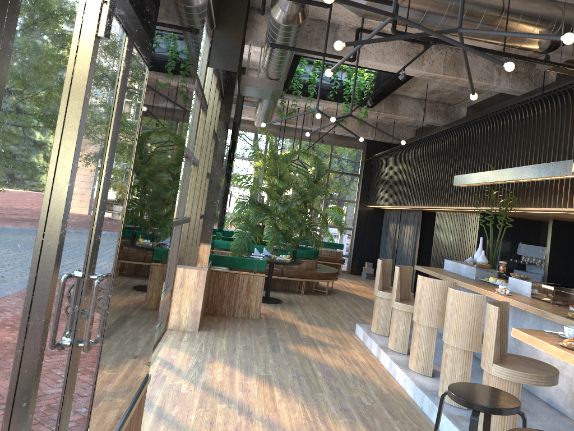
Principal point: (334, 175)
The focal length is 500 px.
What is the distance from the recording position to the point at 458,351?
14.1 feet

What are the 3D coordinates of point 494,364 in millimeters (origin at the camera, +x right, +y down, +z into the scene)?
(1152, 1359, 3586)

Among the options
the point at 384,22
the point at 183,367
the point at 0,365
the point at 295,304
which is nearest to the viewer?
the point at 0,365

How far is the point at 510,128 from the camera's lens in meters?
7.29

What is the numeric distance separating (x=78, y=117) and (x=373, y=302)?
363 inches

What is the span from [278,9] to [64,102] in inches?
155

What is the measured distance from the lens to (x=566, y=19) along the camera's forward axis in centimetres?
480

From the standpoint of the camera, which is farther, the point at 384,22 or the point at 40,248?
the point at 384,22

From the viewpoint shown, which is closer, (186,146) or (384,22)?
(384,22)

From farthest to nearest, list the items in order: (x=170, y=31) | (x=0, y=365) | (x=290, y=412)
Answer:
(x=290, y=412) > (x=170, y=31) > (x=0, y=365)

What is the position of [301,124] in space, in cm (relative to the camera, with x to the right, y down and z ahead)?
(-92, -142, 1394)

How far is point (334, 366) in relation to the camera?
544 centimetres

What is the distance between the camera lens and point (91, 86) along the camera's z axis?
4.47 ft

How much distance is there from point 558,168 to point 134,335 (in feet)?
14.6

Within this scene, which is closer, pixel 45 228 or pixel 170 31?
pixel 45 228

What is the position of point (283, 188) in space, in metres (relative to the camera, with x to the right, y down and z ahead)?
(-1.11, 0.29, 10.79)

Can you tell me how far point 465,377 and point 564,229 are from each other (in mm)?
4605

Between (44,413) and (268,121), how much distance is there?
401 inches

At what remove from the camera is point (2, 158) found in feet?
4.30

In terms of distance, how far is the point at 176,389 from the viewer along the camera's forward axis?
4.19m

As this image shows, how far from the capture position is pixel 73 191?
4.39 ft

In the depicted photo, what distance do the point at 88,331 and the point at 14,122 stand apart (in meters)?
0.59

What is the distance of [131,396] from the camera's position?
1.91 metres
